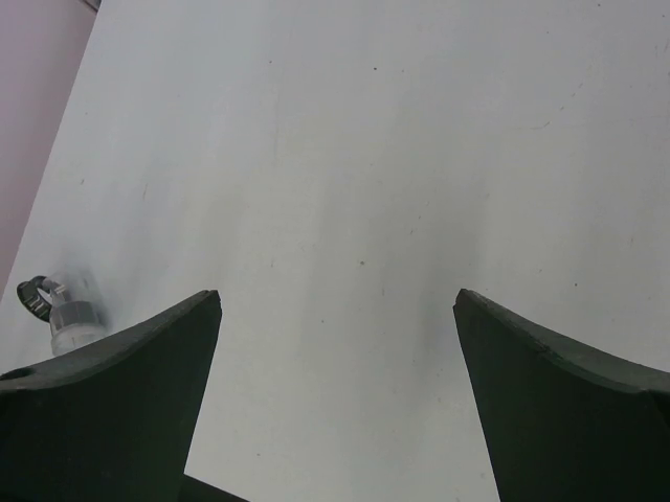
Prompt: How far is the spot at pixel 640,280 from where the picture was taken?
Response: about 12.9 inches

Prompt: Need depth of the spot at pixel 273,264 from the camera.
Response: about 18.4 inches

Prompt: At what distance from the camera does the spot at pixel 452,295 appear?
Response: about 15.1 inches

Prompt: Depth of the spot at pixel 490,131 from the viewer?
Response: about 16.1 inches

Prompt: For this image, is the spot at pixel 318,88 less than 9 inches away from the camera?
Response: no

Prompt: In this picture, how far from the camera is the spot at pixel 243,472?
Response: about 16.4 inches

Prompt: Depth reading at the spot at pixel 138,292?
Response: about 20.9 inches

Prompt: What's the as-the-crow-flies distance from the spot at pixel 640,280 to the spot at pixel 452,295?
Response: about 5.9 inches

